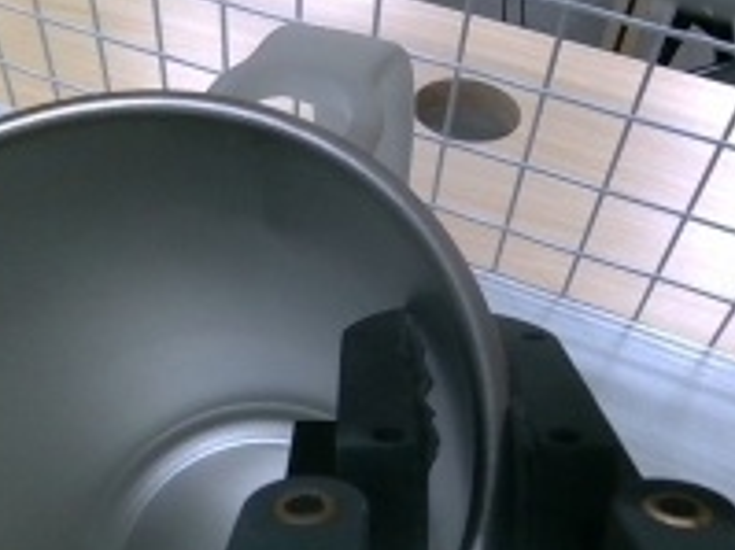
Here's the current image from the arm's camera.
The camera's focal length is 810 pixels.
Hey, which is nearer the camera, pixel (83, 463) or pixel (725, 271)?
pixel (83, 463)
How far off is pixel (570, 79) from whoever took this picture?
38.5cm
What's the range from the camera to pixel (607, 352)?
25.4cm
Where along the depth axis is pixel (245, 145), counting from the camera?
12.7cm
